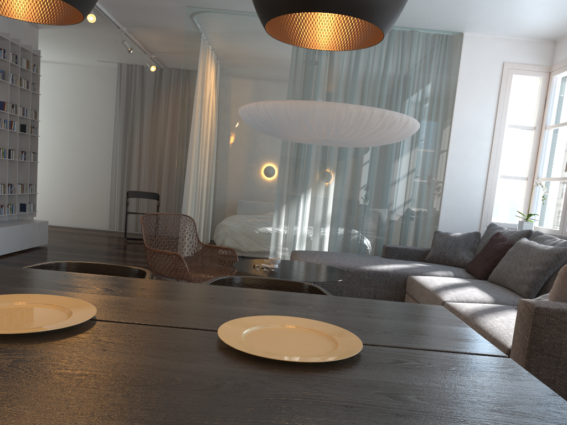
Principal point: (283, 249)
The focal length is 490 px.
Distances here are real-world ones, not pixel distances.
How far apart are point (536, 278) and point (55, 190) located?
781 cm

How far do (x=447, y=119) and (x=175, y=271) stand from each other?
325cm

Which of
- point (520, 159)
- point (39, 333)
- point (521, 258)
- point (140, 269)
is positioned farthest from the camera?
point (520, 159)

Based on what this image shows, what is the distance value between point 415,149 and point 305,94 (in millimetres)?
1295

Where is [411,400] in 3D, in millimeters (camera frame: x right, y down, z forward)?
(242, 287, 926)

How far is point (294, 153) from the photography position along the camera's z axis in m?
5.20

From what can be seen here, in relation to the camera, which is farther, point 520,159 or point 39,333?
point 520,159

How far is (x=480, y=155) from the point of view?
519cm

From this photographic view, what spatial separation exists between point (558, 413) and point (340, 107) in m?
2.69

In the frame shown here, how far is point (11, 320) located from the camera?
1.18 meters

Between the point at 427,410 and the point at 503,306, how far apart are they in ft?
8.10

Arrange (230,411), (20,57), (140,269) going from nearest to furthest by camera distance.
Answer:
1. (230,411)
2. (140,269)
3. (20,57)

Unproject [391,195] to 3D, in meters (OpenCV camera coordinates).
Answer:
(1.16, -0.58, 5.25)

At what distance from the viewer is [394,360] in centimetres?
114

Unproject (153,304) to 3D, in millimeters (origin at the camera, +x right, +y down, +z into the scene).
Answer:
(-382, 163, 1439)

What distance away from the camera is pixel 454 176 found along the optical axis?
523cm

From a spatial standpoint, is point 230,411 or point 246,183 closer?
point 230,411

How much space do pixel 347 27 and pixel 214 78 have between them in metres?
4.12

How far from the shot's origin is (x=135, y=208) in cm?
822

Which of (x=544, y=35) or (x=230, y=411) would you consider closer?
(x=230, y=411)

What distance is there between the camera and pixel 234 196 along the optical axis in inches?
207

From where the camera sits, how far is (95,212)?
8.59 metres

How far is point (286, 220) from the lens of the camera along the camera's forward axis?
530 centimetres
